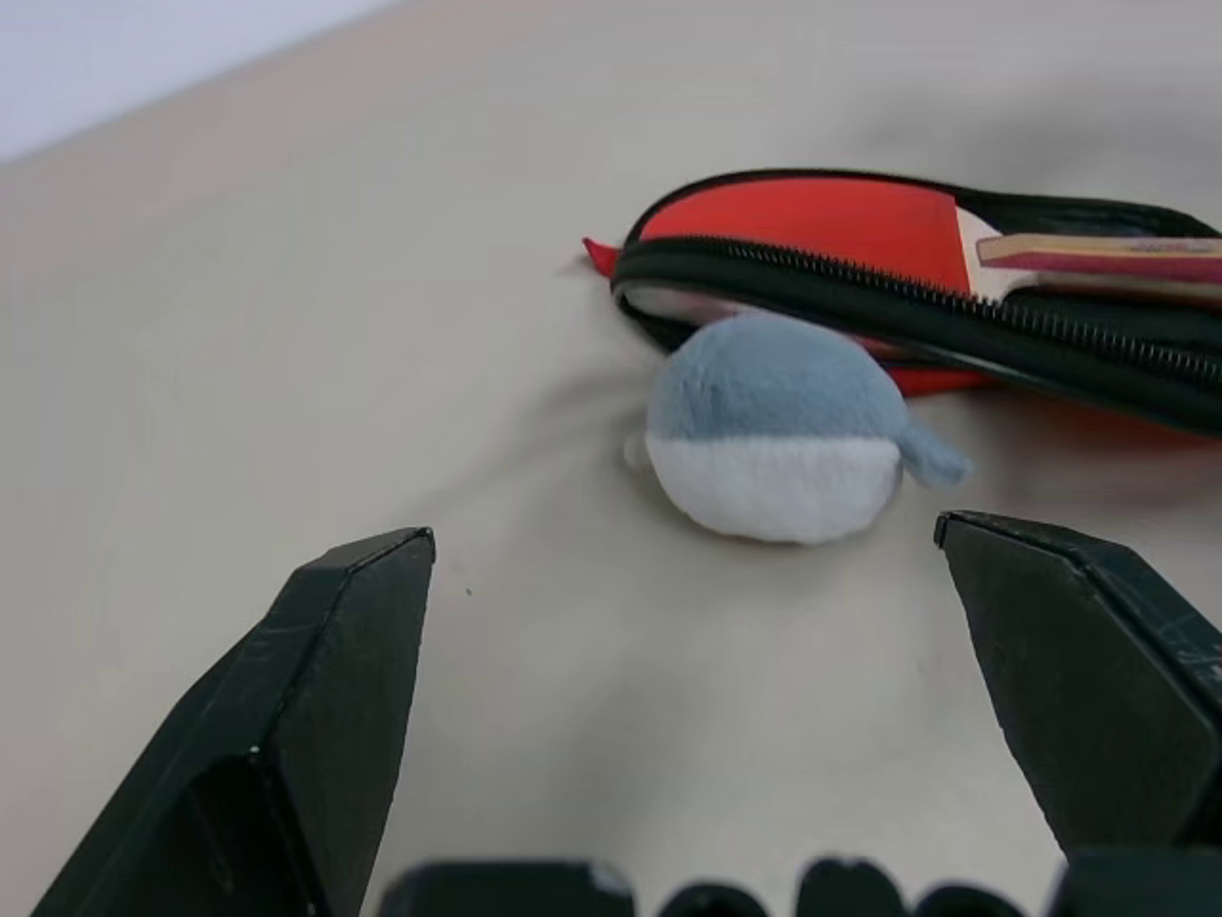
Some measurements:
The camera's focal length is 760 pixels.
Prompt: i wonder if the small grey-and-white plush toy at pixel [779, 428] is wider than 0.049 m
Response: Yep.

